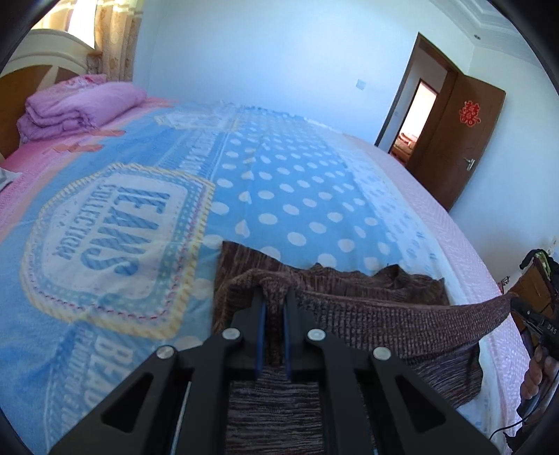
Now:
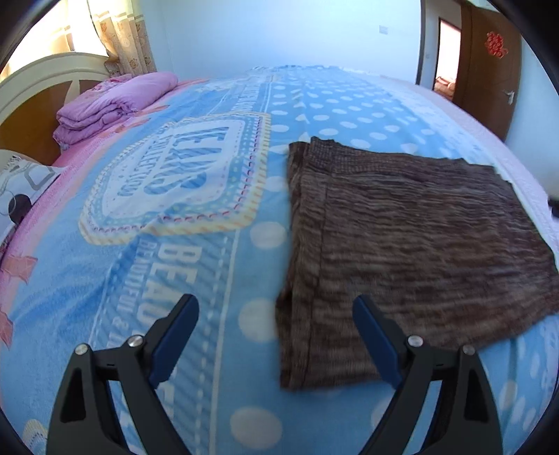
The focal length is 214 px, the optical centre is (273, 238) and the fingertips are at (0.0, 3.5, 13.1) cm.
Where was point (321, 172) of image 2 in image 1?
[241, 297]
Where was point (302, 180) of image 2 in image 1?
[225, 296]
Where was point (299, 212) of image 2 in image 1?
[217, 336]
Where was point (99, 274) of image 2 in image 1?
[44, 346]
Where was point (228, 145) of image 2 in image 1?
[165, 222]
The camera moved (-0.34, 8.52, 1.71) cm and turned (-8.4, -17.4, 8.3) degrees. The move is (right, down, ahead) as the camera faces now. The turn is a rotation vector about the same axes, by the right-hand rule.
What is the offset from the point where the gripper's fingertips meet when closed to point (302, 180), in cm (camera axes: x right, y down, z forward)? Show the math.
Match in image 1: (225, 296)
Lens distortion: small
Corrected for the turn = (225, 296) rotated by (8.4, 17.4, -8.3) degrees = (297, 264)
Disparity in y = 264 − 180 = 84 px
Pixels from centre = 264 − 238 = 26 px
Depth = (focal length × move down − pixels from centre × move ahead) / disparity = (214 × 8.52 − 26 × 1.71) / 84 = (1823.28 − 44.46) / 84 = 1778.82 / 84 = 21.2 cm
Right of the camera ≈ 2.9 cm
Down from the camera ≈ -6.0 cm
Offset = (right, down, depth) − fingertips = (2.9, -6.0, 21.2) − (0.0, 3.5, 13.1) = (2.9, -9.5, 8.1) cm
Between the fingers? no
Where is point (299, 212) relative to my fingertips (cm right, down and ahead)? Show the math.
Match in image 1: (217, 336)
Lens distortion: too large to triangulate
Depth ≈ 18.1 cm
Right of the camera = (x − centre x) × depth / focal length = (299 − 273) × 18.1 / 214 = 2.2 cm
Down from the camera = (y − centre y) × depth / focal length = (212 − 238) × 18.1 / 214 = -2.2 cm
Offset = (right, down, depth) − fingertips = (2.2, -2.2, 18.1) − (0.0, 3.5, 13.1) = (2.2, -5.7, 5.0) cm
Between the fingers? no
